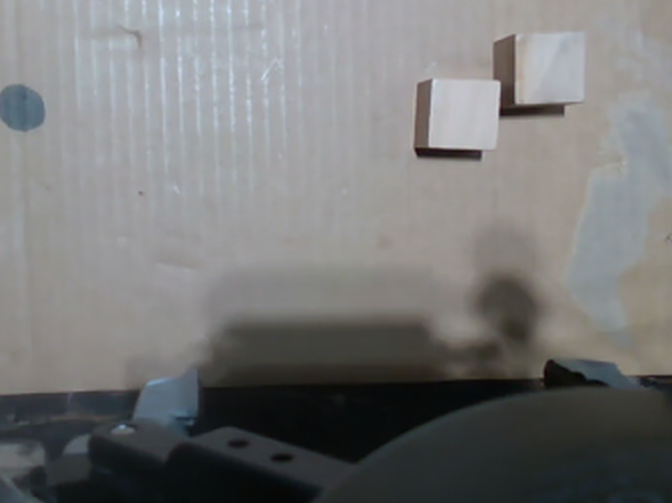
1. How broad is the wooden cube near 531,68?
37 millimetres
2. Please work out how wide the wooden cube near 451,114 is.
33 millimetres
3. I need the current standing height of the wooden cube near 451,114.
30 millimetres
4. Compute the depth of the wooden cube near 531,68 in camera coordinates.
385 millimetres
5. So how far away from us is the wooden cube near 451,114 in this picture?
389 millimetres
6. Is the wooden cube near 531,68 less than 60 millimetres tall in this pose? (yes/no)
yes
